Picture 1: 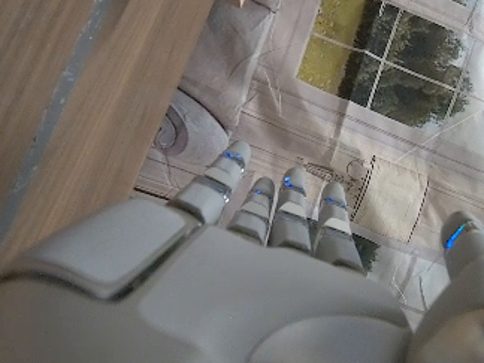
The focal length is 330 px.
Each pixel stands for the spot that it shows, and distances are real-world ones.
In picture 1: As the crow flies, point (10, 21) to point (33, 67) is 3 cm.
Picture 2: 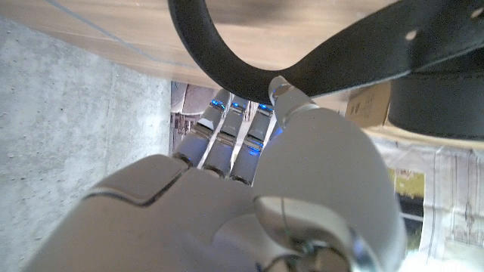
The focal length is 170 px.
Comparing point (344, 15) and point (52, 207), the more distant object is point (52, 207).
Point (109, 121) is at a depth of 55 cm.
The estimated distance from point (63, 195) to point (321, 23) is 71 cm.
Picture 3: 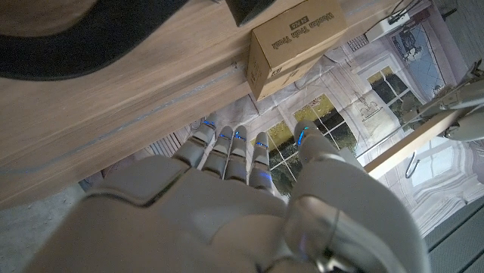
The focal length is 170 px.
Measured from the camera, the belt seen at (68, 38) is 13 cm away.
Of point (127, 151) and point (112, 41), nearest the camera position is point (112, 41).
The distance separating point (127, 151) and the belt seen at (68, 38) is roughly 47 cm.
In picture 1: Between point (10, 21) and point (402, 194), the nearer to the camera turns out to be point (10, 21).
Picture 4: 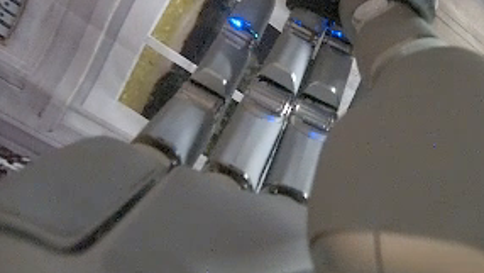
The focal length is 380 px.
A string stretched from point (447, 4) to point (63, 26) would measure 40 cm.
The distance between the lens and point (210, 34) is 42 cm.
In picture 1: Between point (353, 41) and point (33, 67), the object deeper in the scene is point (353, 41).
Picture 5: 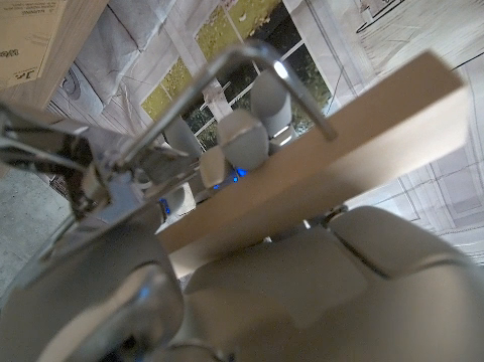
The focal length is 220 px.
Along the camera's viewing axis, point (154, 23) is 41 cm out.
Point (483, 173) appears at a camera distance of 42 cm.
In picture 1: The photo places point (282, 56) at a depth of 51 cm.
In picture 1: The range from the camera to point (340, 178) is 52 cm.
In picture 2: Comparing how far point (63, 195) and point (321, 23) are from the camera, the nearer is point (321, 23).
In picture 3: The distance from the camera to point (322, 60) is 69 cm.
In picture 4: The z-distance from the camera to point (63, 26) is 42 cm.
